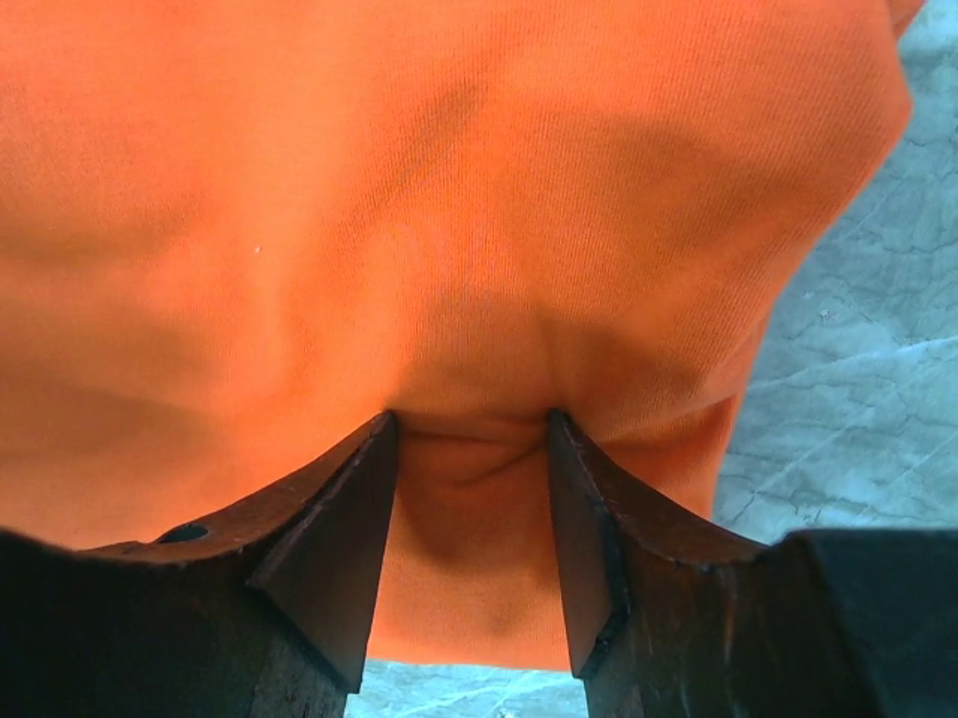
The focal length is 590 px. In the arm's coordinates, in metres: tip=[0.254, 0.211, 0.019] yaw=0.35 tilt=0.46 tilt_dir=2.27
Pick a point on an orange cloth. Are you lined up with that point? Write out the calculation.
Orange cloth: pixel (291, 220)
Spot straight below the gripper: (469, 429)
Offset right in the picture ~ -0.036 m
Offset up in the picture ~ 0.054 m
Picture right, in the arm's axes = (cos(yaw), sin(yaw)) = (cos(0.35), sin(0.35)) = (0.939, 0.343)
Picture up, in the arm's axes = (-sin(yaw), cos(yaw)) = (-0.343, 0.939)
Move = offset right * picture right + offset up * picture up = -0.036 * (0.939, 0.343) + 0.054 * (-0.343, 0.939) = (-0.052, 0.038) m
New position = tip + move = (0.254, 0.211) + (-0.052, 0.038) = (0.202, 0.249) m
Distance to move = sqrt((-0.052)**2 + 0.038**2) = 0.064 m
Lined up (within 0.02 m)? 0.064 >= 0.02, so no
